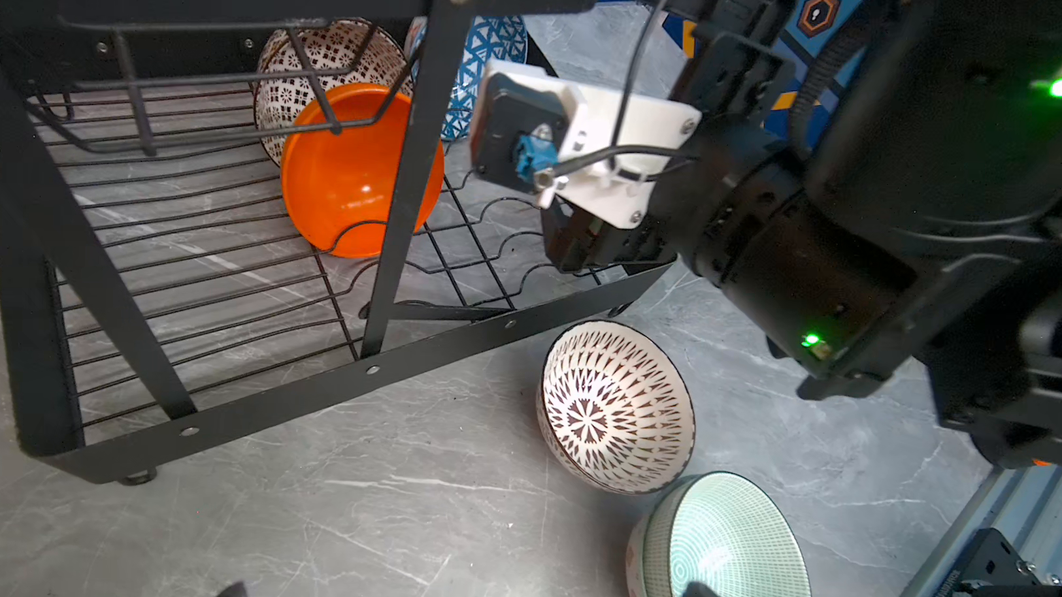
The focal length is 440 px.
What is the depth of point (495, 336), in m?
0.306
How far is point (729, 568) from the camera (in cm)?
29.9
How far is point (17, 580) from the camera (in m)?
0.222
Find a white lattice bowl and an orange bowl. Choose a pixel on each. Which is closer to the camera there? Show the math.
White lattice bowl: pixel (611, 397), depth ≈ 34.3 cm
Orange bowl: pixel (336, 168), depth ≈ 30.9 cm
Compare the depths: 30.9 < 34.3
Closer to the camera: orange bowl
